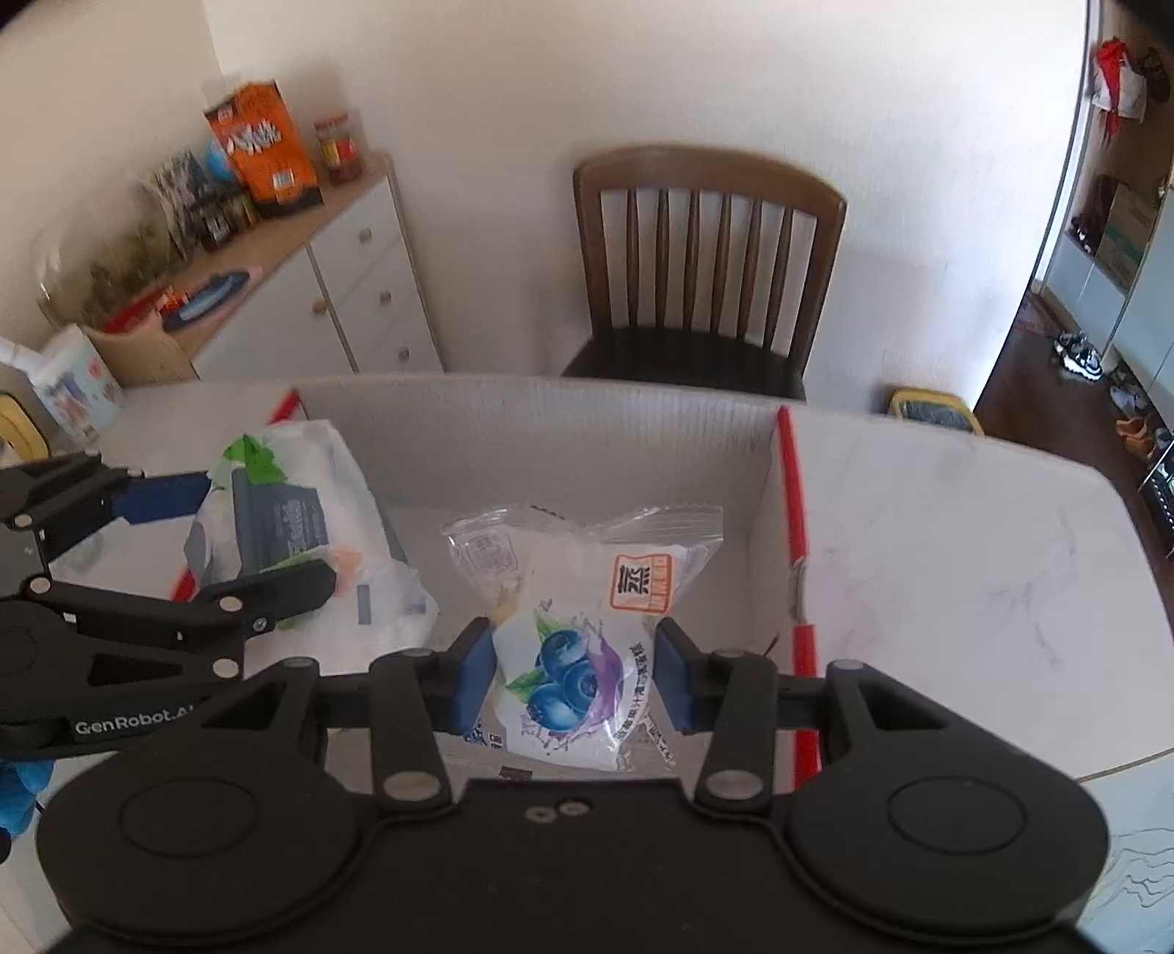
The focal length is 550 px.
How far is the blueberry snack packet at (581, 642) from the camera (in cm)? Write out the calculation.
True size ~ 6.5 cm
Edge pixels: (581, 767), (582, 528)
Size in the image = sqrt((582 - 581)**2 + (767 - 528)**2) = 239 px
Depth = focal length * true size / size in the image = 550 * 6.5 / 239 = 15.0 cm
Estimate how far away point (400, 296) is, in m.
1.002
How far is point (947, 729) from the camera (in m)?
0.061
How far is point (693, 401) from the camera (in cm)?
26.2
